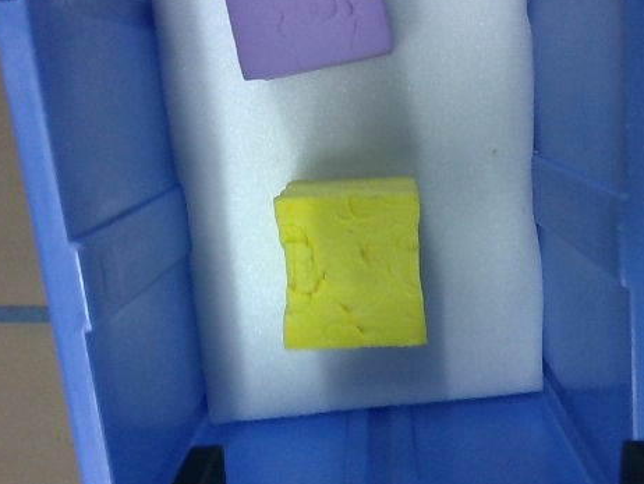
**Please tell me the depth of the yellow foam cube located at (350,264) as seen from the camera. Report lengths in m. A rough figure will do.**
0.25m

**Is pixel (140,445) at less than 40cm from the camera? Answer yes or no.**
yes

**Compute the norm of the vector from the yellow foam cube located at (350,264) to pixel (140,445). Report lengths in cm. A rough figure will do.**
11cm

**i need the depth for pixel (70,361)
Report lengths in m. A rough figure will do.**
0.22m

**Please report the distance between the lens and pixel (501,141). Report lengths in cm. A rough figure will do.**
29cm

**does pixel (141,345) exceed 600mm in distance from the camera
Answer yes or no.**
no

